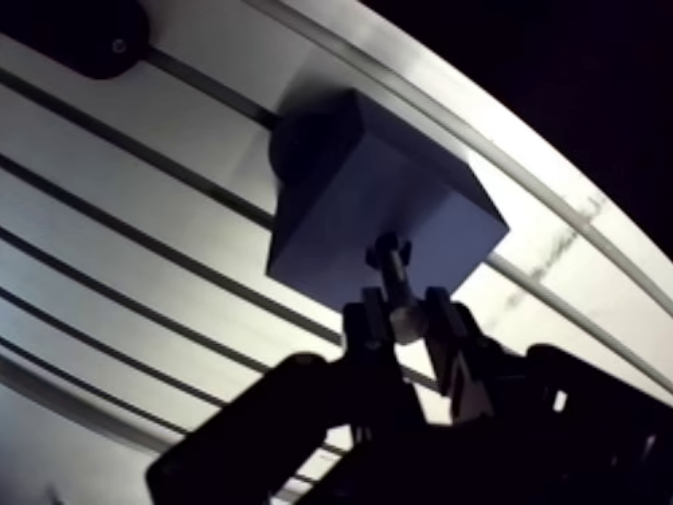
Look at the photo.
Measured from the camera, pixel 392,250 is 19.8 cm away.
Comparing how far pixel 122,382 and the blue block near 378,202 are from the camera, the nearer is the blue block near 378,202.
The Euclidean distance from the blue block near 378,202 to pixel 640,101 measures 17.7 cm.
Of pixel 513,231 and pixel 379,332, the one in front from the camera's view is pixel 379,332.
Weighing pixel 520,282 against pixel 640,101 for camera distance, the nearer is pixel 640,101.
